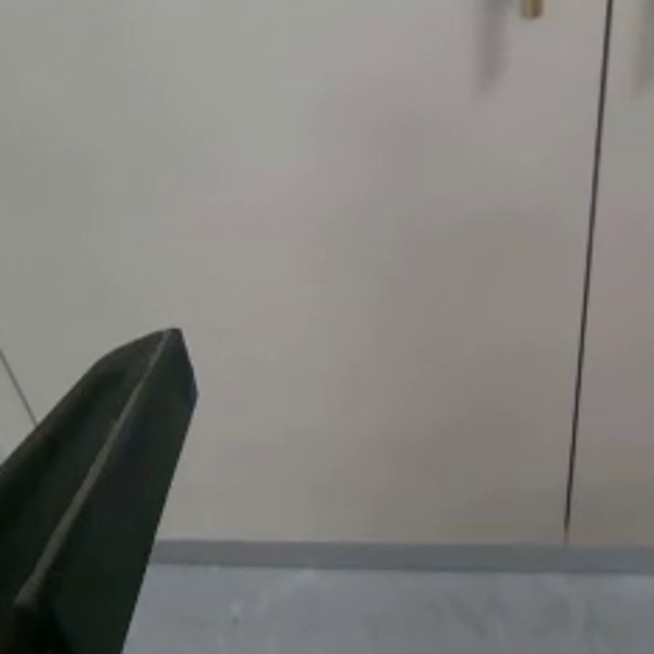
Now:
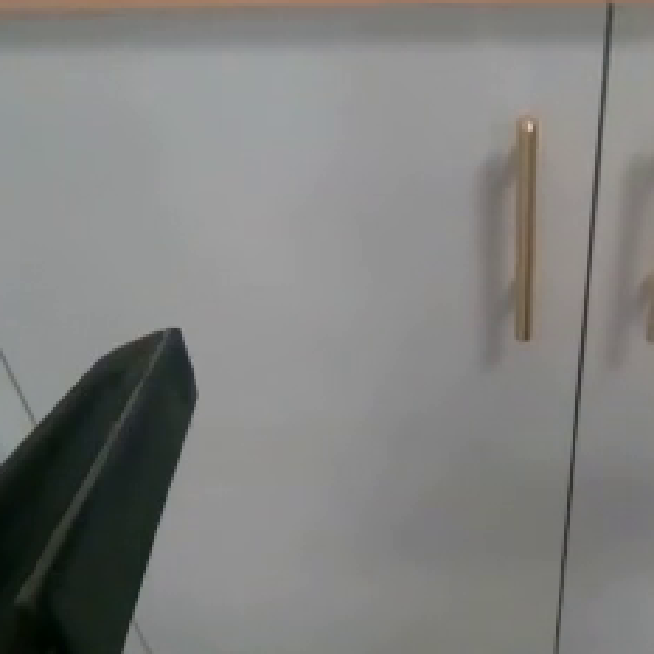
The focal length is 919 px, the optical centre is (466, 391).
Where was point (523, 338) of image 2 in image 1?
[532, 14]
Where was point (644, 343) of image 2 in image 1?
out of view
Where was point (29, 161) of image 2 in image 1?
out of view
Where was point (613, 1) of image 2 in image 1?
out of view
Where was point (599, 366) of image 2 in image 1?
[627, 76]
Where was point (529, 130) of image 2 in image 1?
out of view
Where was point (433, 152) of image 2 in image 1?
out of view
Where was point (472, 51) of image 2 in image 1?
out of view
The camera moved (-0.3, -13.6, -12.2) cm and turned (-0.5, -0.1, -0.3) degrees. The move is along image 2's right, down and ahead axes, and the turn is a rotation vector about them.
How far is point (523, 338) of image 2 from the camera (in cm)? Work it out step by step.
Same point in image 1: (532, 14)
Lens distortion: small
Corrected for the turn = (532, 14) rotated by (0.5, 0.1, 0.3) degrees = (536, 5)
Disparity in y = 5 - 338 = -333 px
Pixels from centre = 5 - 391 = -386 px
Depth = (focal length × move down - pixels from centre × move ahead) / disparity = (919 × (-13.6) - (-386) × (-12.2)) / (-333) = (-12498.4 - 4709.2) / (-333) = -17207.6 / (-333) = 51.7 cm
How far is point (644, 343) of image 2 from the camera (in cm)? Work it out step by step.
Same point in image 1: out of view, so can't triangulate
Depth ≈ 53.8 cm
